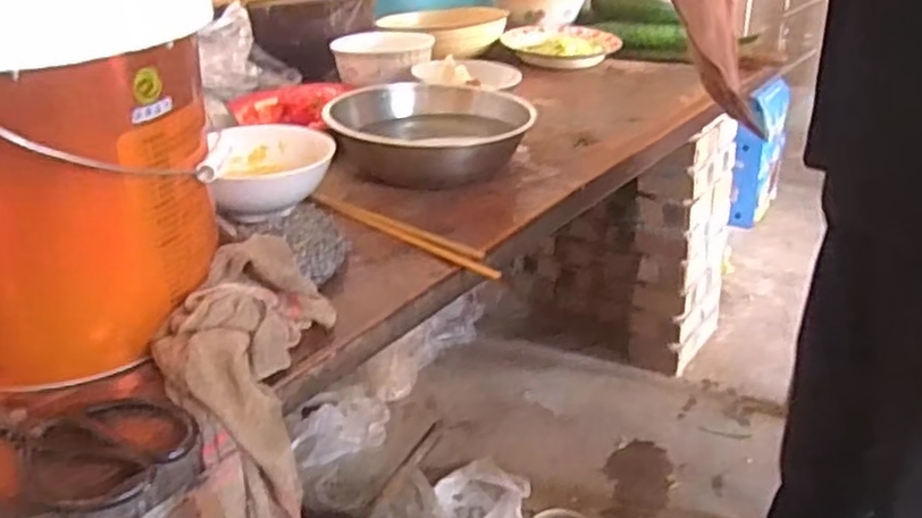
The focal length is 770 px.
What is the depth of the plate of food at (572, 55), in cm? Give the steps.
Opposite edges: (501, 44), (622, 44)
Real size ≈ 22.8 cm
Apparent size = 622 - 501 = 121 px
Distance = focal length × real size / apparent size = 770 × 22.8 / 121 = 145.1 cm
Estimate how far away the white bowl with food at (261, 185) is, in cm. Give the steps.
Opposite edges: (216, 171), (327, 171)
Real size ≈ 11.6 cm
Apparent size = 327 - 216 = 111 px
Distance = focal length × real size / apparent size = 770 × 11.6 / 111 = 80.5 cm
